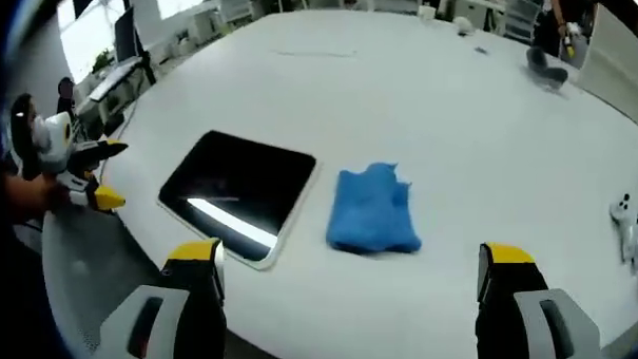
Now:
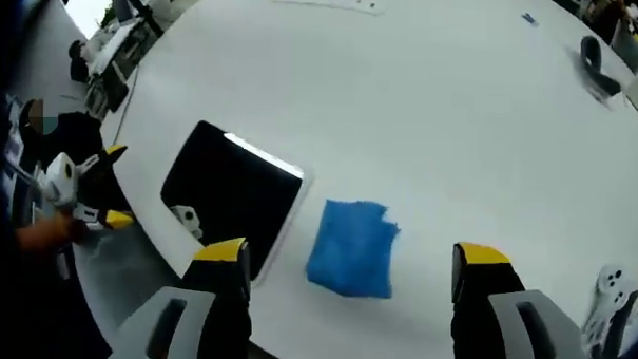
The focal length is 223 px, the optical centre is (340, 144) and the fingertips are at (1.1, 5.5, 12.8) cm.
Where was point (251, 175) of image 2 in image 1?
[264, 164]
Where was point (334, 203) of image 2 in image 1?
[348, 172]
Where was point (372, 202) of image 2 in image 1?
[381, 162]
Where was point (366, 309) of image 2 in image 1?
[394, 267]
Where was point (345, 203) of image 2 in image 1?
[357, 173]
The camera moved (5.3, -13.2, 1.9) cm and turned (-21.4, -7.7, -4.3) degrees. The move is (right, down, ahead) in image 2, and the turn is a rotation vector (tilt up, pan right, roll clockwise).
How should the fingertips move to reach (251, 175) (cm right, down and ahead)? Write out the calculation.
Match in image 1: (264, 164)
Lens distortion: small
Without the rotation = (264, 164) rotated by (21.4, 7.7, 4.3) degrees = (296, 75)
Disparity in y = 75 − 175 = -100 px
Pixels from centre = 75 − 144 = -69 px
Depth = (focal length × move down − pixels from centre × move ahead) ÷ disparity = (223 × (-13.2) − (-69) × 1.9) ÷ (-100) = (-2943.6 − (-131.1)) ÷ (-100) = -2812.5 ÷ (-100) = 28.1 cm
Right of the camera ≈ -12.0 cm
Down from the camera ≈ 4.1 cm
Offset = (right, down, depth) − fingertips = (-12.0, 4.1, 28.1) − (1.1, 5.5, 12.8) = (-13.1, -1.4, 15.3) cm
Is that point where the fingertips would close? no
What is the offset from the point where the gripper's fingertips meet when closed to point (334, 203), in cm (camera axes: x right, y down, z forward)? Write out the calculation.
Match in image 1: (348, 172)
Lens distortion: small
Without the rotation = (348, 172) rotated by (21.4, 7.7, 4.3) degrees = (380, 89)
Disparity in y = 89 − 203 = -114 px
Pixels from centre = 89 − 144 = -55 px
Depth = (focal length × move down − pixels from centre × move ahead) ÷ disparity = (223 × (-13.2) − (-55) × 1.9) ÷ (-114) = (-2943.6 − (-104.5)) ÷ (-114) = -2839.1 ÷ (-114) = 24.9 cm
Right of the camera = (x − centre x) × depth ÷ focal length = (334 − 340) × 24.9 ÷ 223 = -0.7 cm
Down from the camera = (y − centre y) × depth ÷ focal length = (203 − 144) × 24.9 ÷ 223 = 6.6 cm
Offset = (right, down, depth) − fingertips = (-0.7, 6.6, 24.9) − (1.1, 5.5, 12.8) = (-1.8, 1.1, 12.1) cm
Is that point where the fingertips would close? no
